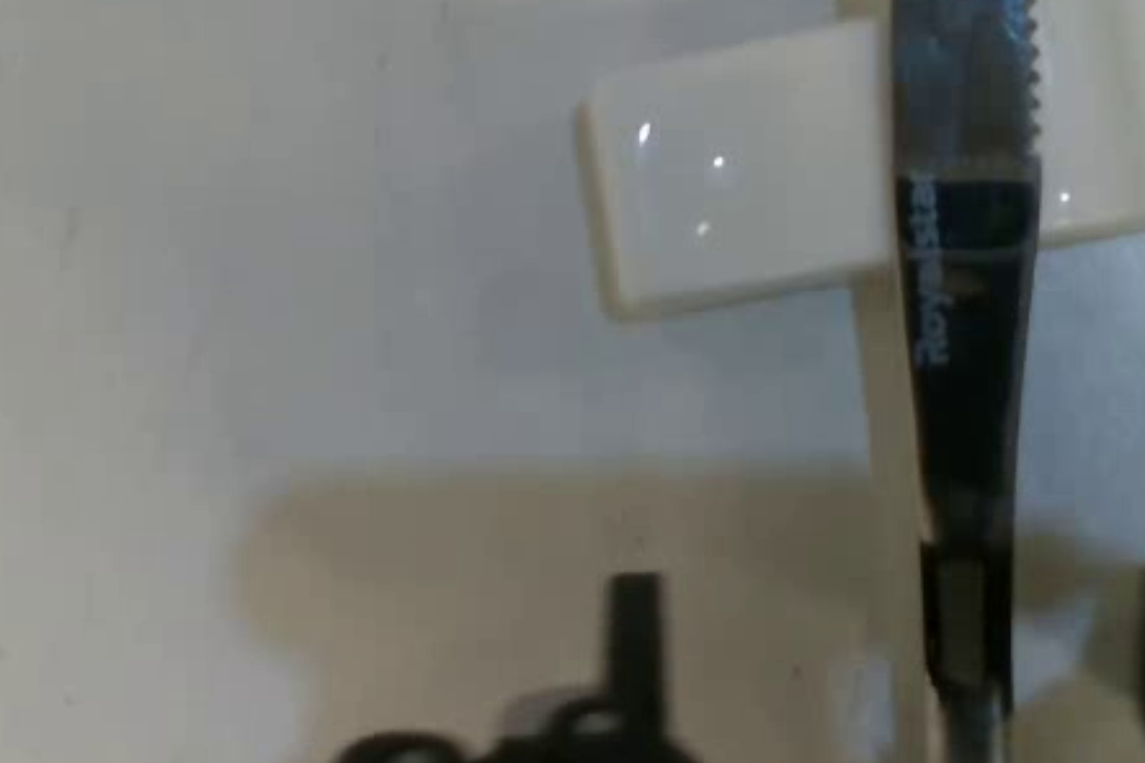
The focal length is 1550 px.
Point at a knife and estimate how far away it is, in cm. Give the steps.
Position in the image: (960, 217)
Edges: (907, 324), (1028, 321)
Span in the image = sqrt((1028 - 907)^2 + (324 - 321)^2) = 121 px
Actual span: about 1.5 cm
Depth = focal length * actual span / span in the image = 1550 * 1.5 / 121 = 19.2 cm
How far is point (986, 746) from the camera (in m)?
0.20
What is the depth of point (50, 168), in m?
0.23
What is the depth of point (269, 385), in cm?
22.2
